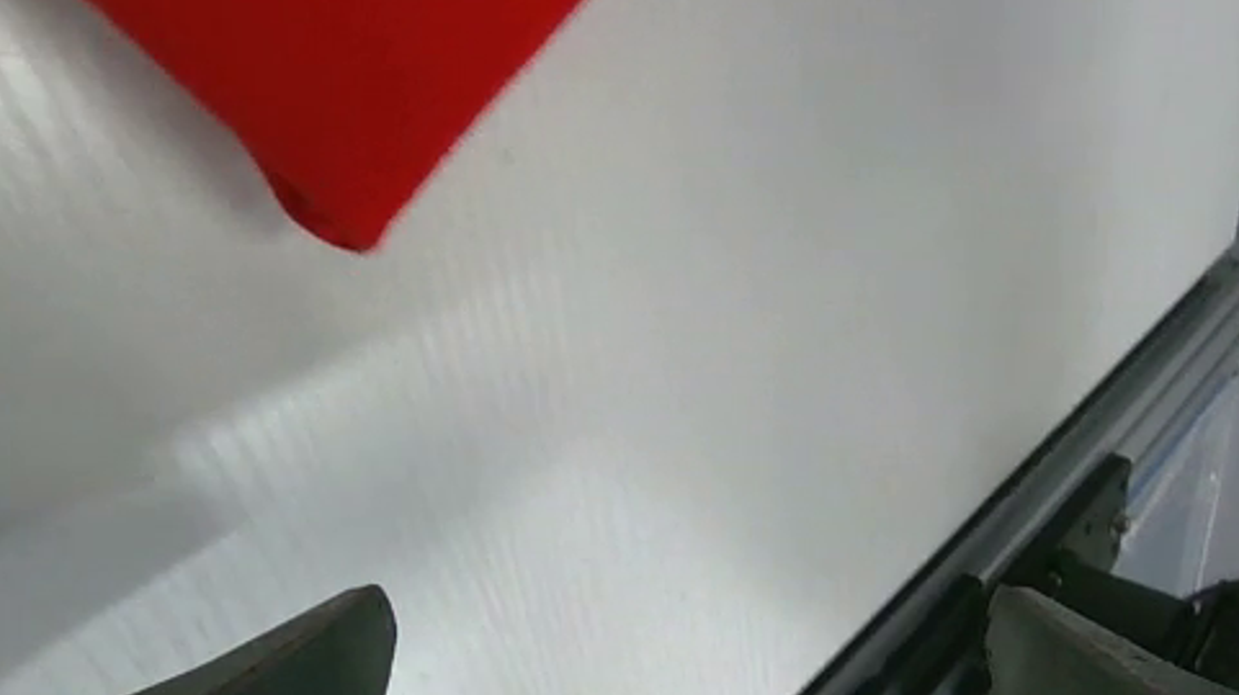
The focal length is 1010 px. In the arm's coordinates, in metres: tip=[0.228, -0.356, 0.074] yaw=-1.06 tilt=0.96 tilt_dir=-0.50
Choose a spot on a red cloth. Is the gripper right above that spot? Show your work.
Red cloth: at (343, 6)
Where the gripper would land: (419, 490)
Error right in the picture ≈ -0.010 m
Error up in the picture ≈ 0.082 m
Picture right, in the arm's axes = (cos(yaw), sin(yaw)) = (cos(-1.06), sin(-1.06)) = (0.489, -0.872)
Picture up, in the arm's axes = (-sin(yaw), cos(yaw)) = (0.872, 0.489)
Move = error right · picture right + error up · picture up = -0.010 · (0.489, -0.872) + 0.082 · (0.872, 0.489) = (0.067, 0.049) m
Target = tip + move = (0.228, -0.356) + (0.067, 0.049) = (0.295, -0.307) m
Length of the move = √(0.067² + 0.049²) = 0.083 m
Lined up (within 0.02 m)? 0.083 ≥ 0.02, so no
